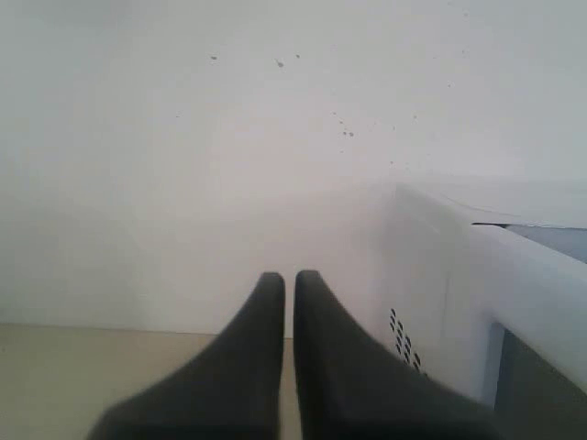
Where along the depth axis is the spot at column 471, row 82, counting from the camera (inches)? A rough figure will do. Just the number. 24
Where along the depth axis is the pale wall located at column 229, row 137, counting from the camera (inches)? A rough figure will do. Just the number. 24
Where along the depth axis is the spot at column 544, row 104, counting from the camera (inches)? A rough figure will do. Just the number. 24
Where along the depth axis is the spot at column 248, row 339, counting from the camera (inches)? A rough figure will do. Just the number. 3
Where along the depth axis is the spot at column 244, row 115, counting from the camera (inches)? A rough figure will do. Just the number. 24
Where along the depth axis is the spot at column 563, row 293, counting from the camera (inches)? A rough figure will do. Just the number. 9
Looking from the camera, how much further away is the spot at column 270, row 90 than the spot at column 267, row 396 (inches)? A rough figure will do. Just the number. 22
